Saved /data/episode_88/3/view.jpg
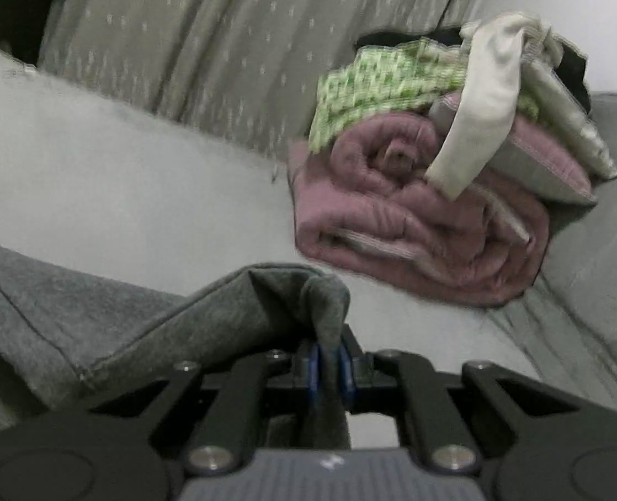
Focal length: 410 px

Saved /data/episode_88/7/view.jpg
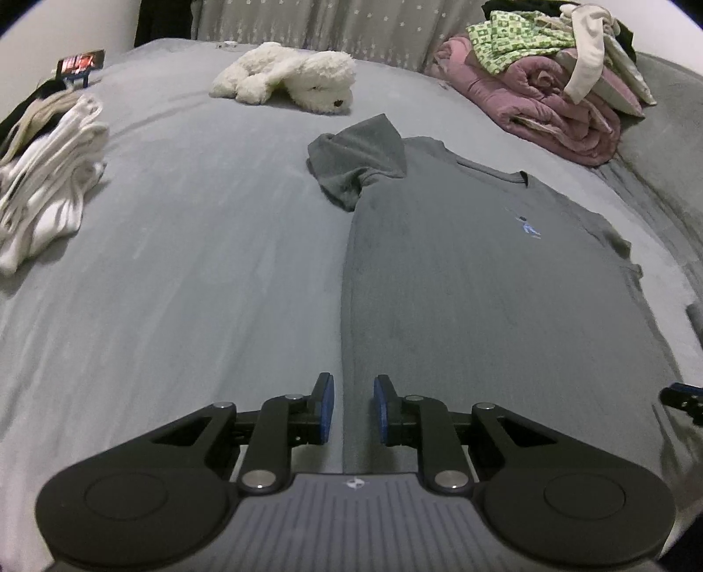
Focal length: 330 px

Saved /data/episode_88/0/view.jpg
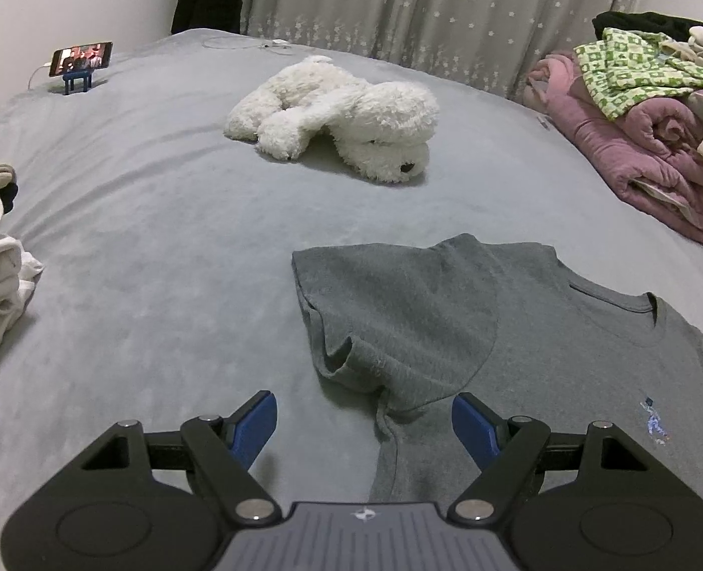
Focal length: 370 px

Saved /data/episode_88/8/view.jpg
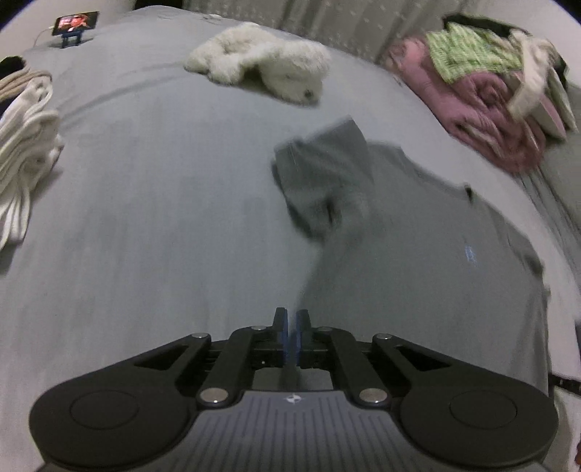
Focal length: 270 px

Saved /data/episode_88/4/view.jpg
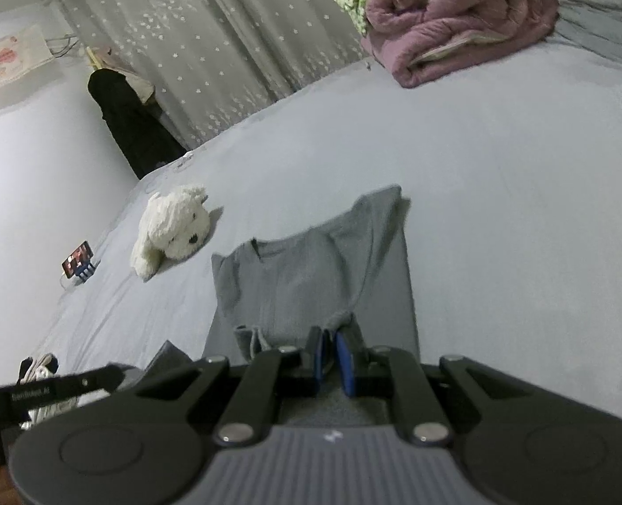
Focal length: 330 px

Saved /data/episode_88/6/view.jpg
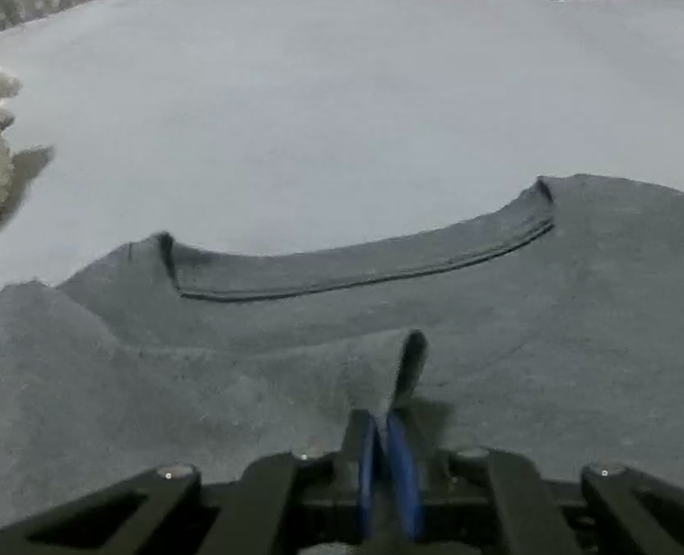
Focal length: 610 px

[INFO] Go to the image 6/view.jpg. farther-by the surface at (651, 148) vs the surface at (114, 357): 108 mm
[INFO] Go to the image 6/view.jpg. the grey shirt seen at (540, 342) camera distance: 205 mm
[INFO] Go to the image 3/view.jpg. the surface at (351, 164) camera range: 729 mm
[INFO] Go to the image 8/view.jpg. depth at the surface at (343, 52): 1070 mm
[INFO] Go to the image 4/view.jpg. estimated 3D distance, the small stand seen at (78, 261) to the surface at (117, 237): 199 mm
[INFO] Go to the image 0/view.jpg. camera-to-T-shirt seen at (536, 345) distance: 272 mm
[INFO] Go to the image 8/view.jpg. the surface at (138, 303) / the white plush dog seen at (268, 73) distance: 424 mm
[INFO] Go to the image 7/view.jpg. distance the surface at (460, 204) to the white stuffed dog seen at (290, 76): 360 mm
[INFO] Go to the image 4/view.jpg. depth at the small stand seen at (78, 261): 1074 mm
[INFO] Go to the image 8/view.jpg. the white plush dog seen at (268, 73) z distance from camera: 397 mm
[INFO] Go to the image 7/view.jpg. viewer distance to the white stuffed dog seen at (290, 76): 447 mm
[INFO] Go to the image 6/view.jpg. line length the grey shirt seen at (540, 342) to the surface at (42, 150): 436 mm
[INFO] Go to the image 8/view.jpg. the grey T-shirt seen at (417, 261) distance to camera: 275 mm
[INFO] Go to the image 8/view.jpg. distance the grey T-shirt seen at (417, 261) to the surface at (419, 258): 7 mm
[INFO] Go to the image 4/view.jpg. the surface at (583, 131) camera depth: 298 mm
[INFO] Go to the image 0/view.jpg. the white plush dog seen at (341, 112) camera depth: 382 mm
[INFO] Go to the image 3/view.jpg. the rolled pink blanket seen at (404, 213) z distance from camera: 735 mm
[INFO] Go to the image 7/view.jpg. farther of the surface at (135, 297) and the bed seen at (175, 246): The bed seen at (175, 246)
